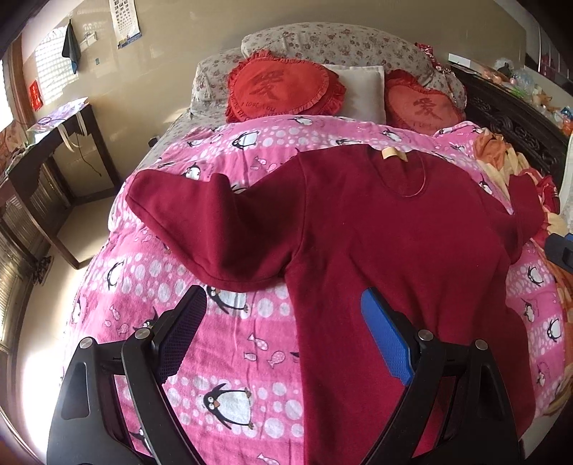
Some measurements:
distance from the small beige label located at column 393, row 152 to the plain white pillow located at column 362, row 91 is roughly 21 inches
Relative to the camera, point column 107, row 167 sits at a depth of 50 inches.
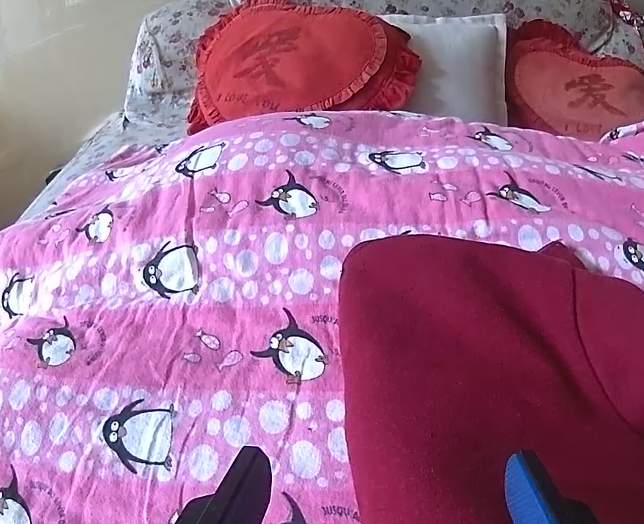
distance from the heart-shaped cushions located at column 306, row 60 to point column 148, row 314 is roughly 22 inches
Relative to the camera, the pink penguin bedspread located at column 159, row 340 sits at a depth of 13 inches.
